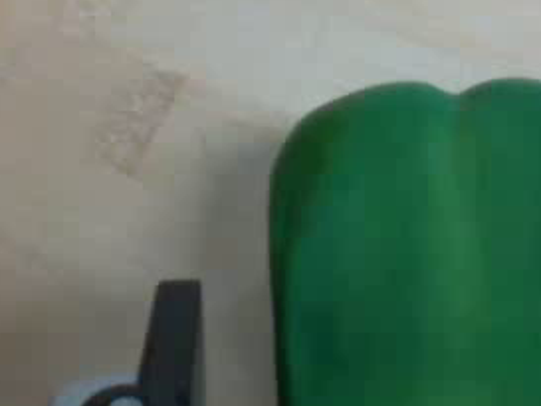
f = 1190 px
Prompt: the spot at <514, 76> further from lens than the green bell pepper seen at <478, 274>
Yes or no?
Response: Yes.

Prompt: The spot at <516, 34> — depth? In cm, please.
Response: 24.4 cm from the camera.

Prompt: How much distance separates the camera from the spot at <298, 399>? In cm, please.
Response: Around 17.2 cm.

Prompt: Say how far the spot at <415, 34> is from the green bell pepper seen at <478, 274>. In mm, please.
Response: approx 82 mm

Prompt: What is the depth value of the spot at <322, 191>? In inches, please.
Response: Approximately 7.2 in.

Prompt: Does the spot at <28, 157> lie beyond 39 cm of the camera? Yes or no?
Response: No.

